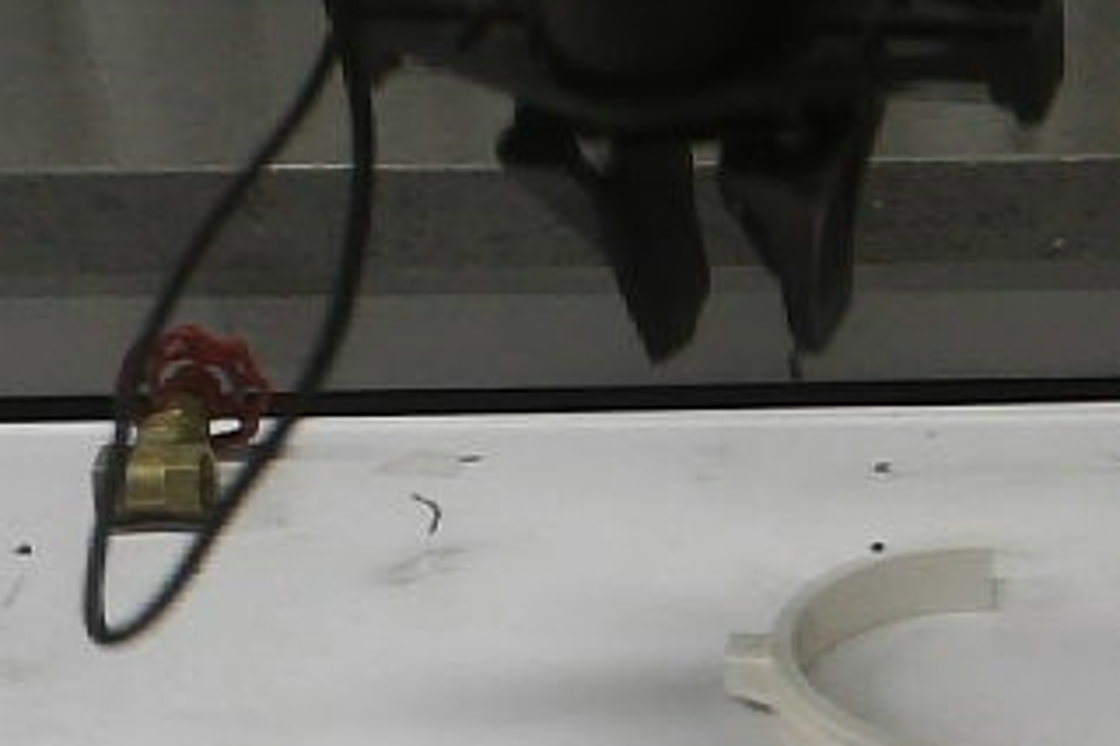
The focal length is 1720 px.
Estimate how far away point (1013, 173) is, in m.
0.618
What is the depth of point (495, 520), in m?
0.577
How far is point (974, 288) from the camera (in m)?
0.650
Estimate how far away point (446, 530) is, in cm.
56.8
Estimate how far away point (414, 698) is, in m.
0.467
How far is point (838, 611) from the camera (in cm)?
48.5
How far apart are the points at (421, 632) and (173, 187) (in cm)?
22.5
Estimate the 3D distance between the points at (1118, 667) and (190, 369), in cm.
33.6
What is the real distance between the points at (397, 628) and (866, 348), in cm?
23.7
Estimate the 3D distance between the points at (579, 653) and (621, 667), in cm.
1.5
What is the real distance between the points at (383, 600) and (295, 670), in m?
0.047
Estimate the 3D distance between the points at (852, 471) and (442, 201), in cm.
17.6
